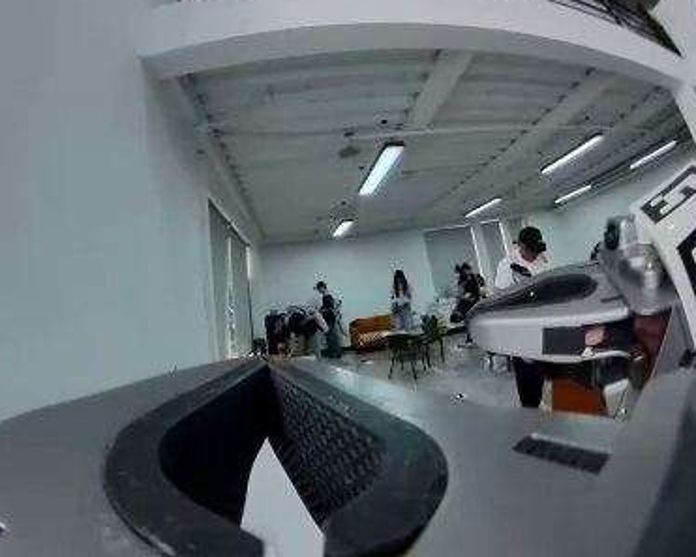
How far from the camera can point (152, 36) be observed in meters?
0.923

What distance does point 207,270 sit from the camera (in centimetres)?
204.6

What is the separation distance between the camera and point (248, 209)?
159.19 inches

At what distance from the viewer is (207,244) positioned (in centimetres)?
205.8

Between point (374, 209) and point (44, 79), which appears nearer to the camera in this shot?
point (44, 79)

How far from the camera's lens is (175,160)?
4.922 ft

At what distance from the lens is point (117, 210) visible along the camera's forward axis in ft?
2.743

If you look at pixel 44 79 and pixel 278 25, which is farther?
pixel 278 25

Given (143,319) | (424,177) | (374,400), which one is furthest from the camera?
(424,177)

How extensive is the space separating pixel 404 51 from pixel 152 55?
174.7 cm

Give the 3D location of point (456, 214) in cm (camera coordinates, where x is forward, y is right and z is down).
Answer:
(511.1, 198.3, -108.0)

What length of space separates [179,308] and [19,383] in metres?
1.136

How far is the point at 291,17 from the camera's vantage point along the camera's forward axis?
1090 millimetres

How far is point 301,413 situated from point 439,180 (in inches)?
189.20

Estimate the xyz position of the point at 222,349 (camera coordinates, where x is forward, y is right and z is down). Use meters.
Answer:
(3.327, -1.523, 0.954)

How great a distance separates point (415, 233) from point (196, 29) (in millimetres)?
4662

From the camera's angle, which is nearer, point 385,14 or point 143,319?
point 143,319

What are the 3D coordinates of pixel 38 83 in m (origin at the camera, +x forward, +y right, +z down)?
(0.342, -0.820, -0.520)

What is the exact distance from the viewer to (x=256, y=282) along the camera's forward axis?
4.502m

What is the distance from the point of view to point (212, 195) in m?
2.837

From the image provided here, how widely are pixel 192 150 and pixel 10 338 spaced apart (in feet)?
6.625

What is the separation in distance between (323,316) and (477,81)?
12.449 feet

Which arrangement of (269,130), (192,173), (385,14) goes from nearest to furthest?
(385,14) → (192,173) → (269,130)
